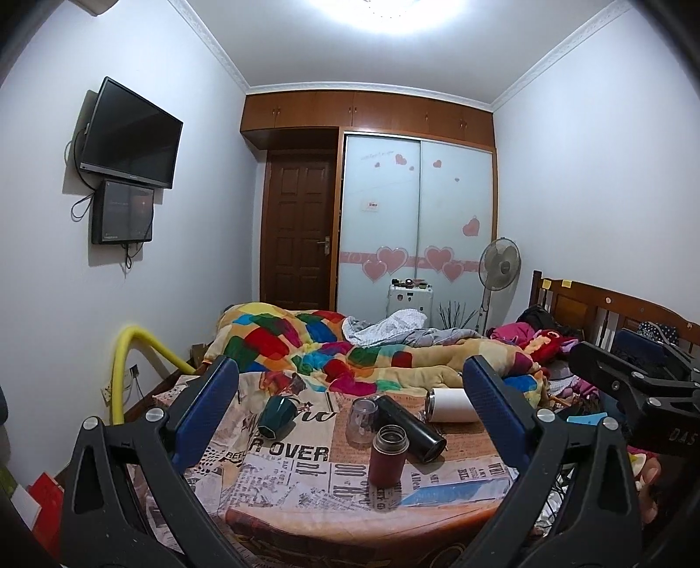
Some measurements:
Pixel <483, 199> appears at a camera distance of 2.3 m.
From where the picture was taken, pixel <367, 170> is about 2.3 m away.
The distance between the lens and pixel <419, 261> is 2.4 m.
The estimated distance from pixel <372, 171> to pixel <225, 184> is 1.3 m.
The distance between the lens and pixel <243, 322> is 1.1 m.
